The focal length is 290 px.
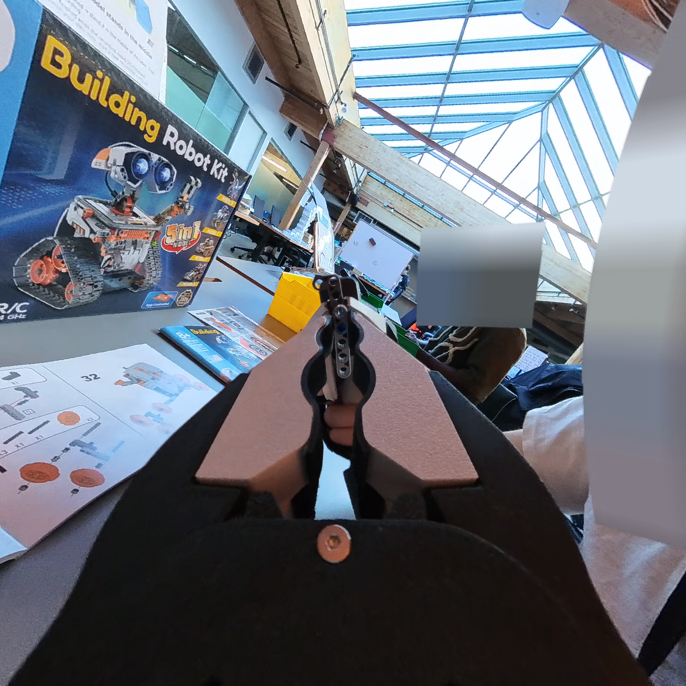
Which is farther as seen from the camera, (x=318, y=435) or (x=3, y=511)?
(x=3, y=511)

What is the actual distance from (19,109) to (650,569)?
0.53 meters

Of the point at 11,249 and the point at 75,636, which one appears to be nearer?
the point at 75,636

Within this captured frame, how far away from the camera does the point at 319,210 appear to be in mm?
1411

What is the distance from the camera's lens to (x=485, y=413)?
115.5cm

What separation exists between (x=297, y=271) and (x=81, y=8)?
123.3cm

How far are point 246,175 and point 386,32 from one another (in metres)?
6.24

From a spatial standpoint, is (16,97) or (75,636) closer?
(75,636)

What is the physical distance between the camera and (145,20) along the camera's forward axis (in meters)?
0.34

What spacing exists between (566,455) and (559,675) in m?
0.38

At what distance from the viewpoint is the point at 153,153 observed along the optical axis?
0.27 metres

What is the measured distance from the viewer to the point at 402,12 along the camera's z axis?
13.529 feet

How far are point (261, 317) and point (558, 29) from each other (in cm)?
586.8

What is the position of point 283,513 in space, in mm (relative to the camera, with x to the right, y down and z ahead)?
(-16, 45, 76)

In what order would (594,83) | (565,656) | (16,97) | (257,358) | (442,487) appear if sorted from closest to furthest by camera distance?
(565,656)
(442,487)
(16,97)
(257,358)
(594,83)

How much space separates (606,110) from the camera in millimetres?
4455

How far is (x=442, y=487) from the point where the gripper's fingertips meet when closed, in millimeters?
103

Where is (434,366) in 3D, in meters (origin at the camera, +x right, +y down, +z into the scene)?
(0.345, 0.090, 1.087)

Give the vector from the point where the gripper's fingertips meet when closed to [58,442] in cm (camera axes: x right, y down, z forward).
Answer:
(-17.7, 7.7, 2.7)

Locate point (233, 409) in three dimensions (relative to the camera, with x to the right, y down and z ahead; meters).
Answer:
(-0.031, 0.019, 0.082)

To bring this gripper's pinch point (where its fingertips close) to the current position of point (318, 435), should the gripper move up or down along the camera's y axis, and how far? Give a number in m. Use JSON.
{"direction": "down", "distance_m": 0.039}

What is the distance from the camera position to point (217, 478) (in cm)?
6.5

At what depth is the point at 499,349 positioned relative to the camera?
1.03 meters

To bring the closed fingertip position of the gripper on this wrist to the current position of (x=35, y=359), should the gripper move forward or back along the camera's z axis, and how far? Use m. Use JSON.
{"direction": "forward", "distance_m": 0.076}

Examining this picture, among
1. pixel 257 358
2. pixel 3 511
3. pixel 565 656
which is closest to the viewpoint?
pixel 565 656

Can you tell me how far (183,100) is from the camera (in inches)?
166.32

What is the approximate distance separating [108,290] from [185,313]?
5.22 inches
